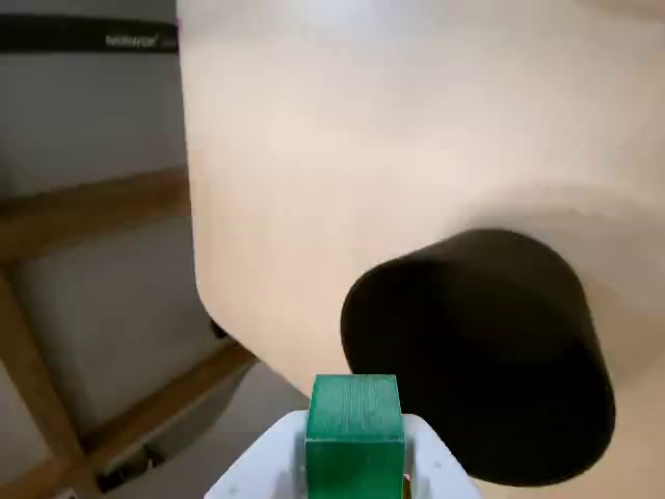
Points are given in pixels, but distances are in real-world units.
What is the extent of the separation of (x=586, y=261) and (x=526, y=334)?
0.065 meters

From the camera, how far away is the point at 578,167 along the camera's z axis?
0.589ft

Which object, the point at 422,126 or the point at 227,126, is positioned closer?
the point at 422,126

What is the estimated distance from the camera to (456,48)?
188 millimetres

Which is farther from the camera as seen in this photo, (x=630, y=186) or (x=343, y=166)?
(x=343, y=166)

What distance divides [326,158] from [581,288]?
0.573 ft

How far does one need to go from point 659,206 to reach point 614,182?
0.073 ft

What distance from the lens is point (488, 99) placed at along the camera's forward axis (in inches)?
7.43

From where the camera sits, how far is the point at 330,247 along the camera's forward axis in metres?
0.295

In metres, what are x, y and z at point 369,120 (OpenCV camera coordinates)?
(0.042, -0.097, 0.230)

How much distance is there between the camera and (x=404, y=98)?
21.3 cm

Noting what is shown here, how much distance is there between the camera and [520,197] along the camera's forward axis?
0.656 ft

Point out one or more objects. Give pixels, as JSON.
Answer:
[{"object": "green cube", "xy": [353, 421]}]

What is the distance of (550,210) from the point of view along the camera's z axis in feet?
0.638

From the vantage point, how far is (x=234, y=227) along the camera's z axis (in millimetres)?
358

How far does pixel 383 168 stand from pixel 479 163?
2.27 inches

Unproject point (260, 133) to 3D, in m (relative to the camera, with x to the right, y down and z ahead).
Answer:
(-0.034, -0.111, 0.288)
